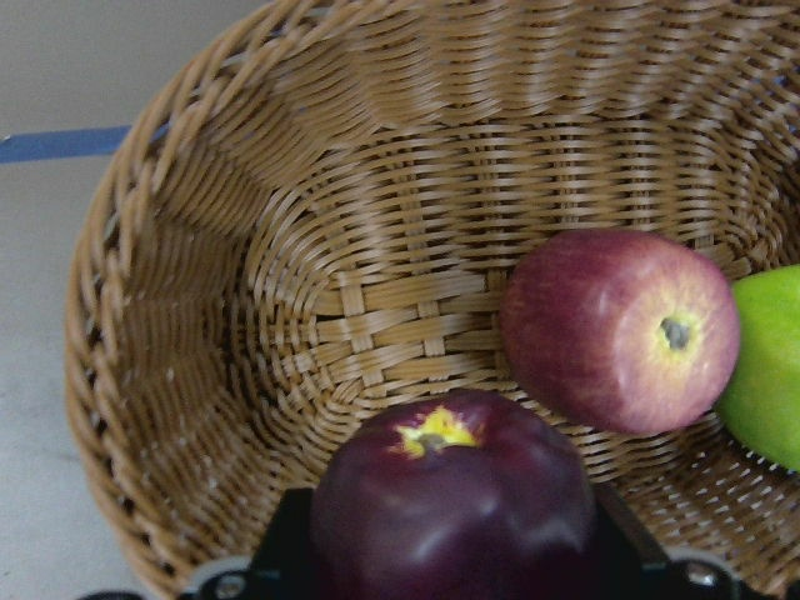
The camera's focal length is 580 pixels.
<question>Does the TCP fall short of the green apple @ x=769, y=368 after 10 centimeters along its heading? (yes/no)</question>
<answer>no</answer>
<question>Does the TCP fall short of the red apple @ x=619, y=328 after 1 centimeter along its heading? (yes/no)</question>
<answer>yes</answer>
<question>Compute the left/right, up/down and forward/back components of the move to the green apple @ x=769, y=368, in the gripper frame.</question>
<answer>The hand-frame displacement from the fingertips to the green apple @ x=769, y=368 is 12.3 centimeters to the right, 2.6 centimeters up and 5.7 centimeters forward.</answer>
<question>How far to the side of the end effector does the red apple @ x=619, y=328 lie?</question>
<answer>Taken left-right from the claw, the red apple @ x=619, y=328 is located 5.6 centimeters to the right.</answer>
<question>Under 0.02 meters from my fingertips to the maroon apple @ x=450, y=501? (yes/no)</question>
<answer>no</answer>
